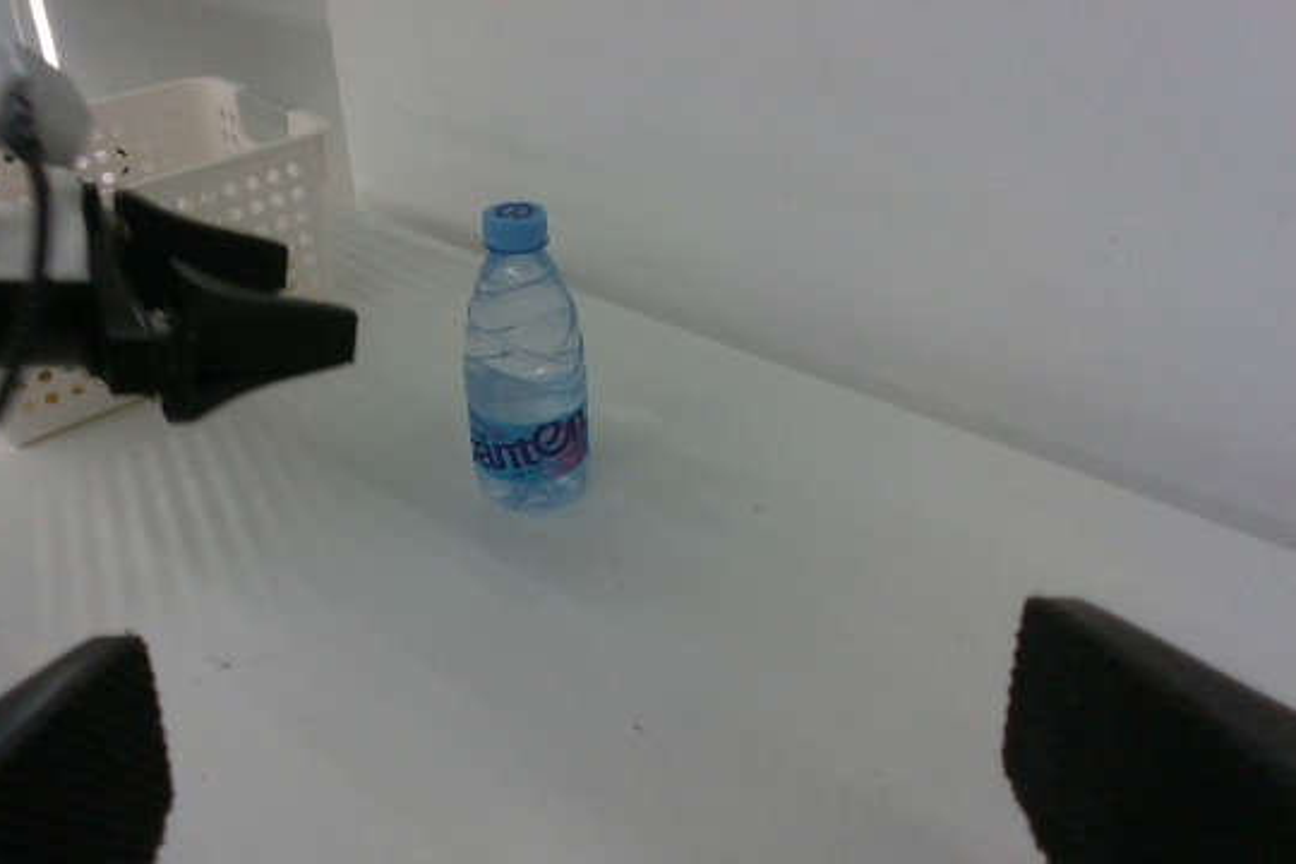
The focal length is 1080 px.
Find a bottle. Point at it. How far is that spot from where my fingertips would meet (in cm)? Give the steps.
Where the fingertips would meet: at (597, 730), depth ~ 11.9 cm
Bottle: at (526, 361), depth ~ 54.3 cm
Forward = object depth - fingertip depth = 54.3 - 11.9 = 42.4 cm
Right of the fingertips ~ -0.9 cm
Down from the fingertips ~ -7.0 cm
Total distance = sqrt(forward**2 + right**2 + down**2) = sqrt(42.4**2 + (-0.9)**2 + (-7.0)**2) = 43.0 cm
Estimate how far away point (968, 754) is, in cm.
44.4
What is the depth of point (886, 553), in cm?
55.2
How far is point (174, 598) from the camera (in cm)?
54.5
